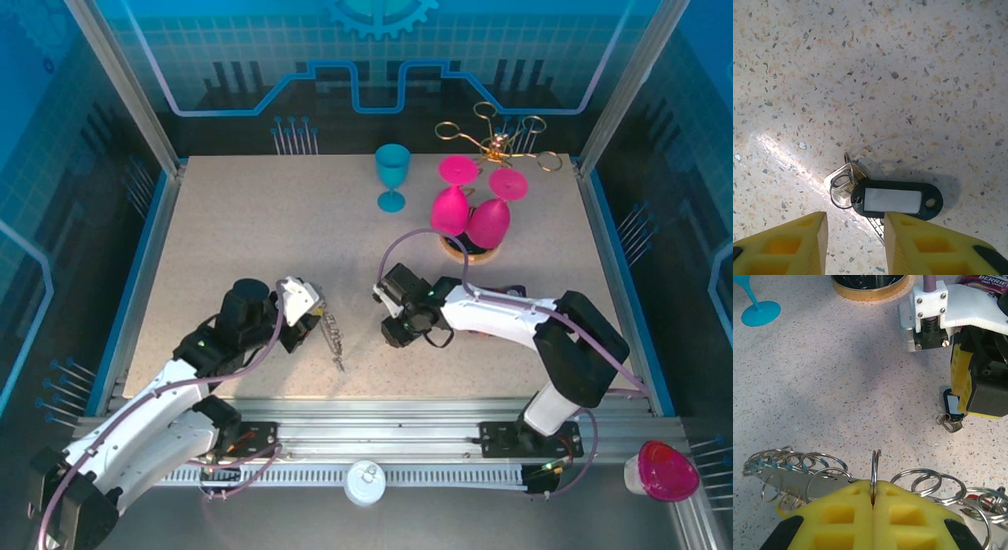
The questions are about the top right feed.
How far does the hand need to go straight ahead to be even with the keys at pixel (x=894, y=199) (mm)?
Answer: 27 millimeters
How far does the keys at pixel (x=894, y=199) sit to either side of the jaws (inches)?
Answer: right: 0.8 inches
